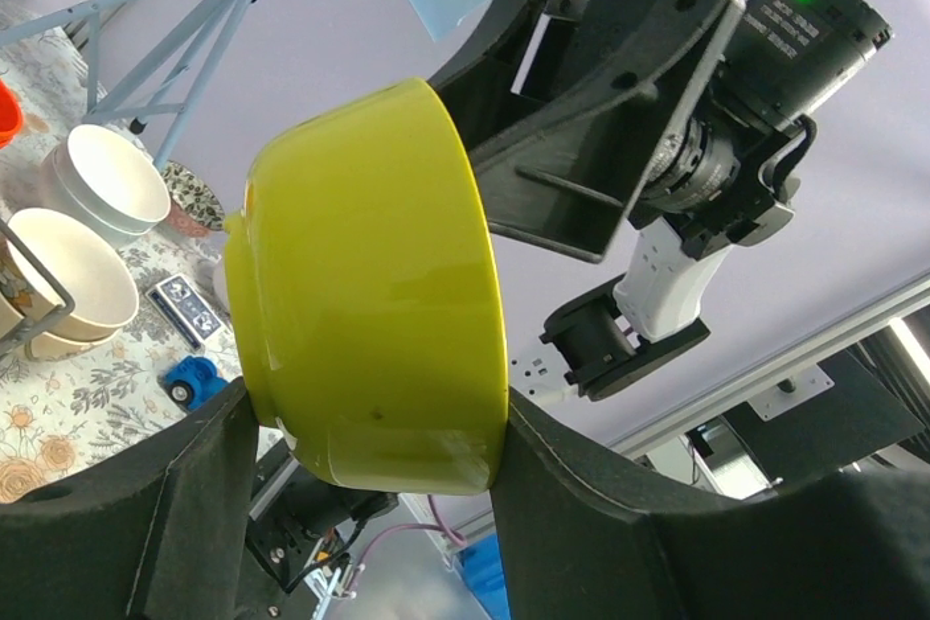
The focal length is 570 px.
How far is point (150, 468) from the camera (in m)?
0.08
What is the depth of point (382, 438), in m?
0.12
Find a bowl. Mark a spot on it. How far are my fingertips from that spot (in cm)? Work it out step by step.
Where the fingertips would meet: pixel (375, 380), depth: about 14.9 cm
Bowl: pixel (375, 276), depth: about 10.9 cm
Ahead = object depth - fingertip depth = 10.9 - 14.9 = -4.0 cm
Right of the fingertips: about 0.1 cm
Down from the fingertips: about -2.5 cm
Straight-line distance = sqrt(ahead^2 + right^2 + down^2) = sqrt((-4.0)^2 + 0.1^2 + (-2.5)^2) = 4.7 cm
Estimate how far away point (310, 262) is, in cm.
11.2
